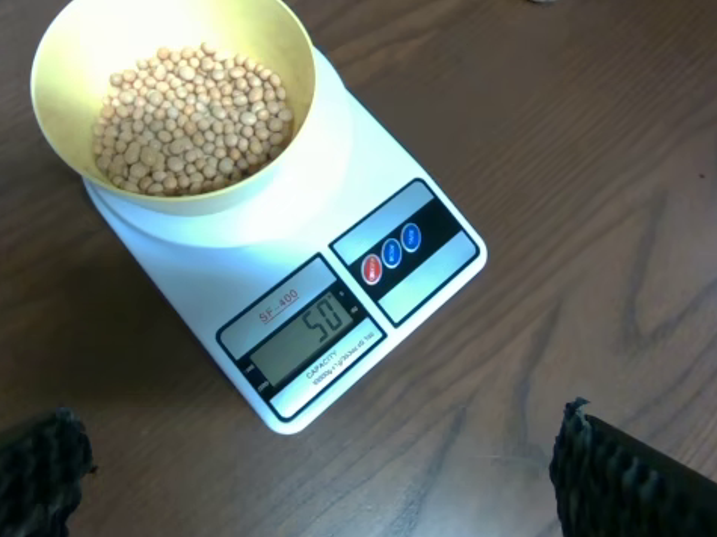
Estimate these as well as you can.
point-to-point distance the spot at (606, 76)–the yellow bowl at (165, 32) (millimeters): 294
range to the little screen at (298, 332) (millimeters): 241
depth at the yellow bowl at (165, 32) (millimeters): 246
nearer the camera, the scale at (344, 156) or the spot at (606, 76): scale at (344, 156)
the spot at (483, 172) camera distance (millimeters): 311
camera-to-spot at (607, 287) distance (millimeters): 299
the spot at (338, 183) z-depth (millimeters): 264
